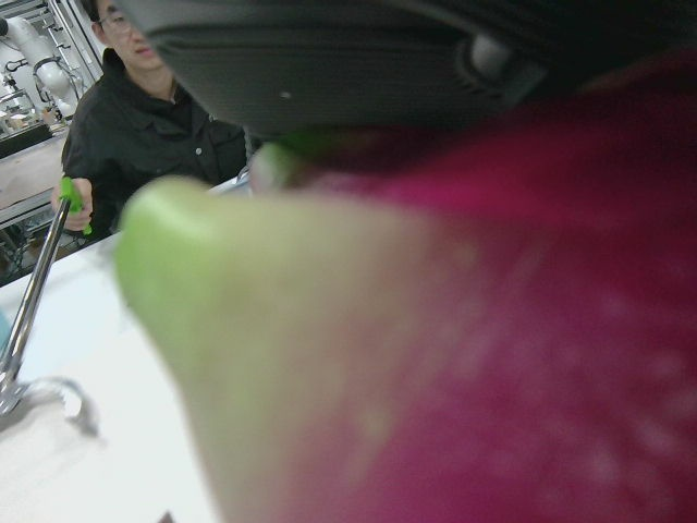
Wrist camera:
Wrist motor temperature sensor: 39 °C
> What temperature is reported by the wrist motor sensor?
39 °C
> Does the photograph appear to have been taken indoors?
Yes, it does
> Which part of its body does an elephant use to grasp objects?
An elephant uses its trunk to grasp objects.
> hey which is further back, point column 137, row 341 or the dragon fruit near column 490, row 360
Looks like point column 137, row 341.
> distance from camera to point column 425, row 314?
It's roughly 103 millimeters from the lens.
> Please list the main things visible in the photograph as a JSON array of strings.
["pink and green fruit", "person in a dark shirt", "metal rod with a curved end", "white table", "white robot arm", "black gripper part"]
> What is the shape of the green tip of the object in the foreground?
A rounded, tapering point
